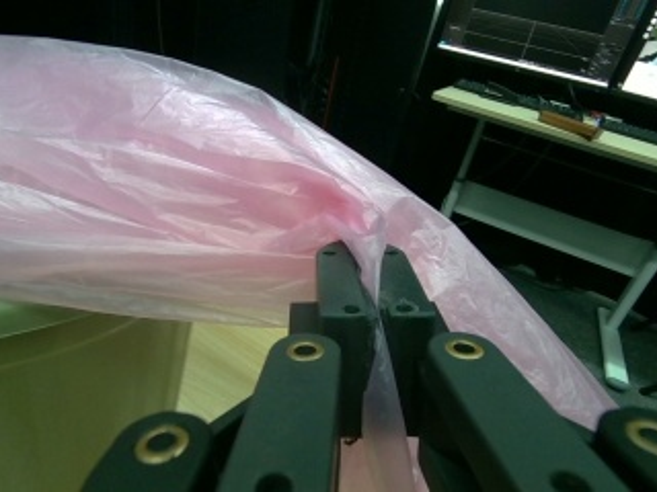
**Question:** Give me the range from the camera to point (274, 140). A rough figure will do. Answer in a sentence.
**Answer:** The z-distance from the camera to point (274, 140) is 13cm.

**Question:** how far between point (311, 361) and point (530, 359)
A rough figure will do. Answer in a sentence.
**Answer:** A straight line from point (311, 361) to point (530, 359) would be 8cm long.

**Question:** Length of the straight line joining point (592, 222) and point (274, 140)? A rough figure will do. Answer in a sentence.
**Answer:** Going straight from point (592, 222) to point (274, 140) covers 198cm.

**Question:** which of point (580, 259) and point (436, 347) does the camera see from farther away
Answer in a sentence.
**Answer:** Looking at point (580, 259) and point (436, 347), the one further back is point (580, 259).

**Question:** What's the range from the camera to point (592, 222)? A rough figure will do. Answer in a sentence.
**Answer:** The camera sees point (592, 222) at a depth of 180cm.

